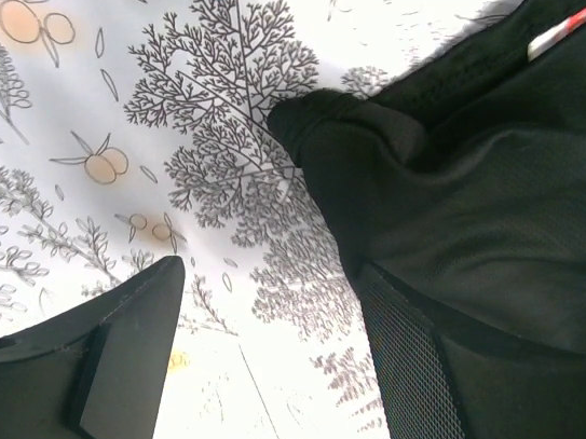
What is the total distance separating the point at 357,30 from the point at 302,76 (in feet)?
0.067

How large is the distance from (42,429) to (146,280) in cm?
5.6

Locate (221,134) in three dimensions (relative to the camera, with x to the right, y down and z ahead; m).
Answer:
(-0.023, -0.028, 0.136)

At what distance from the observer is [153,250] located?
15.6 cm

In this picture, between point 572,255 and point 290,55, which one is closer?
point 290,55

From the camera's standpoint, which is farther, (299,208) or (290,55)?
(299,208)

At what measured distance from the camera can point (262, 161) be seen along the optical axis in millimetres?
142

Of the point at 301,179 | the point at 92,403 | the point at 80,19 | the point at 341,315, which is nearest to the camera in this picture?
the point at 92,403

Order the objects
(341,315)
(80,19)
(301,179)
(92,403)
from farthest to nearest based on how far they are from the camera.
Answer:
1. (341,315)
2. (301,179)
3. (80,19)
4. (92,403)

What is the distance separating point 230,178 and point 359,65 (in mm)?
55

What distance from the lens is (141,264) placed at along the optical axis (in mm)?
159

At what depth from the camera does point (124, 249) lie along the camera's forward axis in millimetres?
155

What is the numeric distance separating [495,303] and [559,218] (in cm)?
4.0

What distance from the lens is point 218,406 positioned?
204 millimetres

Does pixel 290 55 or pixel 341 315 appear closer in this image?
pixel 290 55

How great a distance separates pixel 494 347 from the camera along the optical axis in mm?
75

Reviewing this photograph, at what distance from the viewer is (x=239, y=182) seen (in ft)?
0.476

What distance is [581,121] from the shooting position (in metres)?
0.139

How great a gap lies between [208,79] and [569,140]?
11.6 centimetres

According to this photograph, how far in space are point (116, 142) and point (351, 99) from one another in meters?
0.077

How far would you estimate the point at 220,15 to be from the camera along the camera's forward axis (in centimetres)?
11.9

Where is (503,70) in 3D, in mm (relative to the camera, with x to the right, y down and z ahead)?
(65, -46, 132)

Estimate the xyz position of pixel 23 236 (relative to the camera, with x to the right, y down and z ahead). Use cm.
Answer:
(-9.9, 0.6, 14.8)
